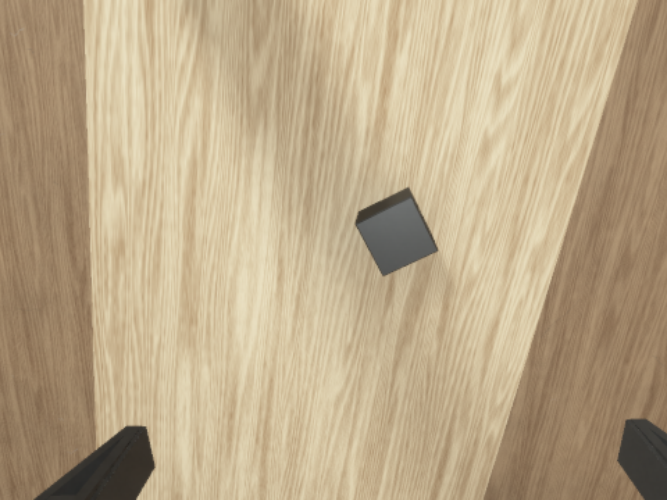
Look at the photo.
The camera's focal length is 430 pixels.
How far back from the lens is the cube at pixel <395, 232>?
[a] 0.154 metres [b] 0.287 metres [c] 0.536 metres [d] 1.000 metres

[b]

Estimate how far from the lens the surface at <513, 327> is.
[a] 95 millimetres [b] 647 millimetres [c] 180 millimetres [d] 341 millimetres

[d]

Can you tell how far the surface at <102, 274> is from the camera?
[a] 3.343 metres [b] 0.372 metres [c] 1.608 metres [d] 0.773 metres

[b]

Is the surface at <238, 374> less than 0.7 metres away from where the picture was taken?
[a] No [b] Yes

[b]

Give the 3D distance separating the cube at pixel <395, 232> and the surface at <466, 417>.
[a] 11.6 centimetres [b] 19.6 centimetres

[b]

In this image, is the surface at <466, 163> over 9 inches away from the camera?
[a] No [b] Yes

[b]

